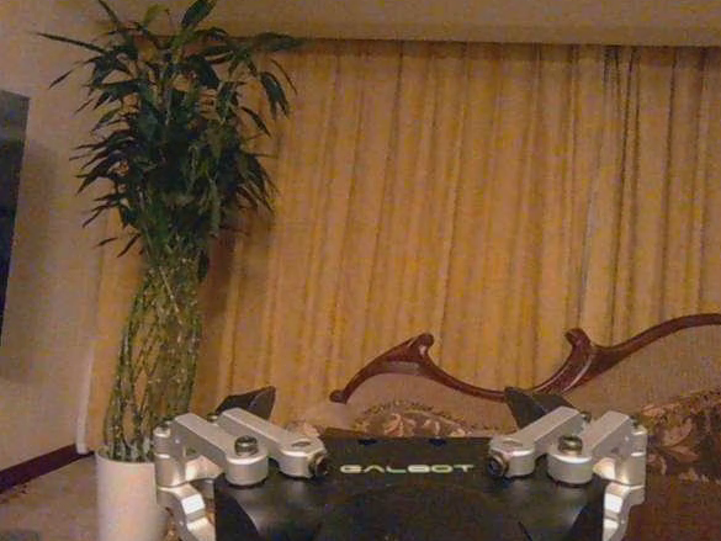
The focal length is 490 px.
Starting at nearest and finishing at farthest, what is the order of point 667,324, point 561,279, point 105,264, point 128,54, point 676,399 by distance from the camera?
point 676,399, point 667,324, point 128,54, point 561,279, point 105,264

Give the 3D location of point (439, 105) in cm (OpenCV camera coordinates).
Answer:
(40.0, -83.6, 247.0)

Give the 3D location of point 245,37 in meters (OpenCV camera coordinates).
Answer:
(-0.604, -1.231, 2.591)

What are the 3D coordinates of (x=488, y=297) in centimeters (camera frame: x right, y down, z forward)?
(62.8, 13.3, 236.5)

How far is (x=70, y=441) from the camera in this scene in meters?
2.562

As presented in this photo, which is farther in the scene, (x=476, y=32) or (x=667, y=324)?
(x=476, y=32)

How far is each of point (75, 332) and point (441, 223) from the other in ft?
6.490

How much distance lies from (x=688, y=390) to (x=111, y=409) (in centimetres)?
206.8

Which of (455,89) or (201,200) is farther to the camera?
(455,89)

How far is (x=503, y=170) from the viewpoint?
239.5cm

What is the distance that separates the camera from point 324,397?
2.453 m

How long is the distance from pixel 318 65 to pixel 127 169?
3.811ft

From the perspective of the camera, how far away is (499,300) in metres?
2.357

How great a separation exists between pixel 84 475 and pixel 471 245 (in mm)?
2229

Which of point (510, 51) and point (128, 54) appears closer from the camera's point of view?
point (128, 54)

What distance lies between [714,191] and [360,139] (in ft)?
5.601

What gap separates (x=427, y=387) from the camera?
1.818m

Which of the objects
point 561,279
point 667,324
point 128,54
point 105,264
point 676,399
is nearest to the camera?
point 676,399

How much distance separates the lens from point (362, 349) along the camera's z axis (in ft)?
8.028

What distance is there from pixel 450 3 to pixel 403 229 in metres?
1.022

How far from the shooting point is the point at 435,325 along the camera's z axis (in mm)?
2391

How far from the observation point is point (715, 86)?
2284mm

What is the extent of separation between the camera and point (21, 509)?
6.604 ft
